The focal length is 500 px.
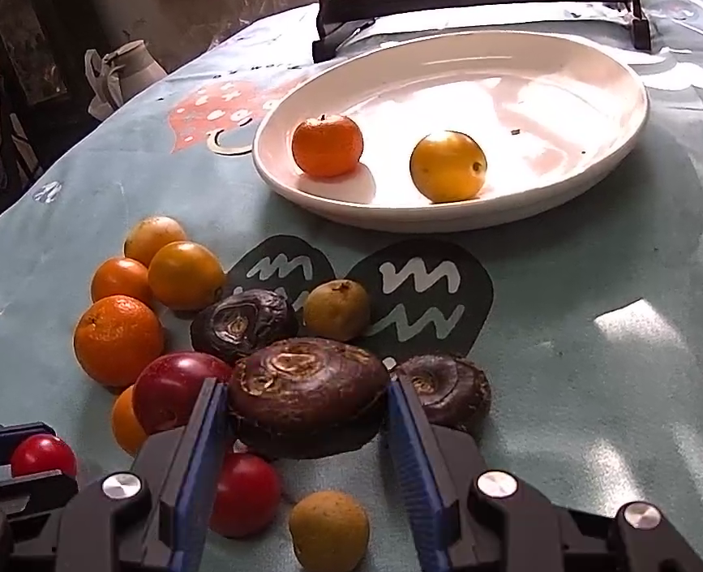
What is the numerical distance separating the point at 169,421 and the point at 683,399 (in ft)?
0.582

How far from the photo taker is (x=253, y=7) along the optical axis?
43.21 inches

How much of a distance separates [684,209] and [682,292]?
0.193 feet

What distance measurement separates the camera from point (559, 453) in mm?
152

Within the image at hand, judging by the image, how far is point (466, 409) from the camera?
0.158 metres

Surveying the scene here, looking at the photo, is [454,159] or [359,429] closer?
[359,429]

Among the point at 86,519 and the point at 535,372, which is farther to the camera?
the point at 535,372

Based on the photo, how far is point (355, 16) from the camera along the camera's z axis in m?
0.523

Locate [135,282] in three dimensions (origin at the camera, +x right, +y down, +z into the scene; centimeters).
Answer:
(-11.7, -0.1, 25.3)

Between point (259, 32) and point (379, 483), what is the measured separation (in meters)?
0.706

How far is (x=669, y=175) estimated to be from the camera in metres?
0.230

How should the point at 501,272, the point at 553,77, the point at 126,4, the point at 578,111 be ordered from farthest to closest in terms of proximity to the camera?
the point at 126,4
the point at 553,77
the point at 578,111
the point at 501,272

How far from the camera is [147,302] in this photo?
25.7 centimetres

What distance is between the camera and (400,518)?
0.506ft

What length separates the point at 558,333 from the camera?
0.611 ft

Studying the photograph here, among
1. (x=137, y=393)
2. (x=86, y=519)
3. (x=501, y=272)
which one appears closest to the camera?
(x=86, y=519)

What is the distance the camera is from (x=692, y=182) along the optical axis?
220mm

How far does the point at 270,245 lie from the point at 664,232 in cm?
21.0

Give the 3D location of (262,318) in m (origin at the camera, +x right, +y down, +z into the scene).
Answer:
(-0.038, 0.014, 0.212)

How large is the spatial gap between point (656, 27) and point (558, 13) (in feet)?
0.421

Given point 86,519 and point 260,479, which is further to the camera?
point 260,479

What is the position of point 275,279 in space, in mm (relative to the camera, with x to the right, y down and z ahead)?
(-40, -3, 261)

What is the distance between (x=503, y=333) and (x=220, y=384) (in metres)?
0.122
